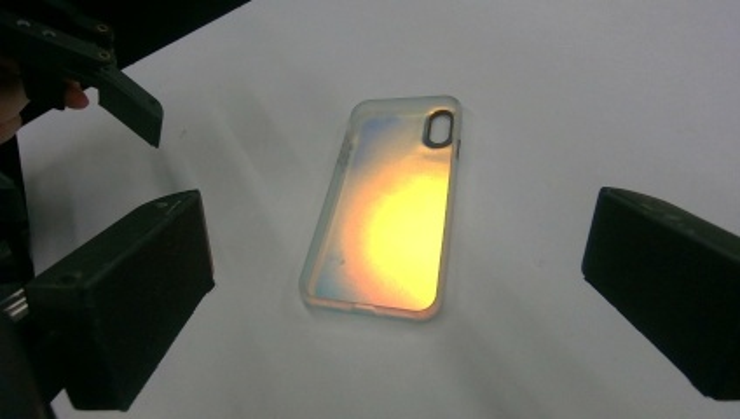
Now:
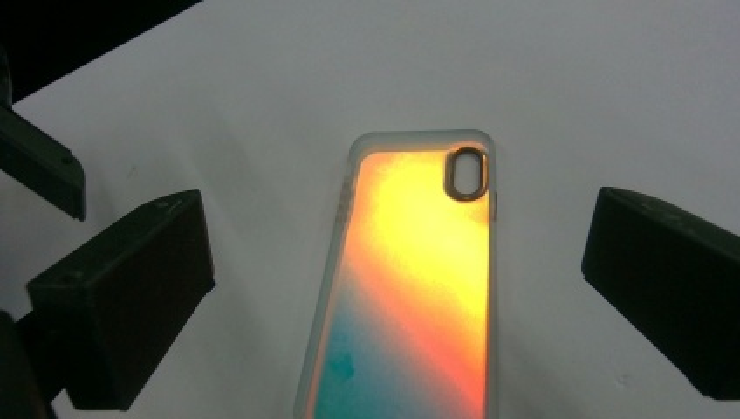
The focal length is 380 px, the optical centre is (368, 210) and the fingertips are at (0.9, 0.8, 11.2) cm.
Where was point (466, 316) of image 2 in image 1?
[429, 232]
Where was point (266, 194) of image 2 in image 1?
[285, 147]
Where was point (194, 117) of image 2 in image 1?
[231, 93]
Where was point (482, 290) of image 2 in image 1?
[442, 212]
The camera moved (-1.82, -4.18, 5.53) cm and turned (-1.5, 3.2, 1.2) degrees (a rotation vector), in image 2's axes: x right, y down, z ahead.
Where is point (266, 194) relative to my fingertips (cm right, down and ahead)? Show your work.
In image 1: (285, 147)
Lens distortion: small
Without the rotation = (285, 147) rotated by (1.5, -3.2, -1.2) degrees = (261, 138)
Disparity in y = 138 - 194 = -56 px
Pixels from centre = 138 - 210 = -72 px
Depth = (focal length × move down - pixels from centre × move ahead) / disparity = (380 × (-4.18) - (-72) × 5.53) / (-56) = (-1588.4 - (-398.16)) / (-56) = -1190.24 / (-56) = 21.3 cm
Right of the camera = (x - centre x) × depth / focal length = (266 - 368) × 21.3 / 380 = -5.7 cm
Down from the camera = (y - centre y) × depth / focal length = (194 - 210) × 21.3 / 380 = -0.9 cm
Offset = (right, down, depth) - fingertips = (-5.7, -0.9, 21.3) - (0.9, 0.8, 11.2) = (-6.6, -1.7, 10.1) cm
Would the fingertips close on that exact spot? no
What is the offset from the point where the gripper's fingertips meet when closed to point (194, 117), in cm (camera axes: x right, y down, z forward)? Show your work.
In image 1: (231, 93)
Lens distortion: small
Without the rotation = (231, 93) rotated by (1.5, -3.2, -1.2) degrees = (203, 82)
Disparity in y = 82 - 117 = -35 px
Pixels from centre = 82 - 210 = -128 px
Depth = (focal length × move down - pixels from centre × move ahead) / disparity = (380 × (-4.18) - (-128) × 5.53) / (-35) = (-1588.4 - (-707.84)) / (-35) = -880.56 / (-35) = 25.2 cm
Right of the camera = (x - centre x) × depth / focal length = (194 - 368) × 25.2 / 380 = -11.5 cm
Down from the camera = (y - centre y) × depth / focal length = (117 - 210) × 25.2 / 380 = -6.2 cm
Offset = (right, down, depth) - fingertips = (-11.5, -6.2, 25.2) - (0.9, 0.8, 11.2) = (-12.4, -7.0, 14.0) cm
Would the fingertips close on that exact spot? no
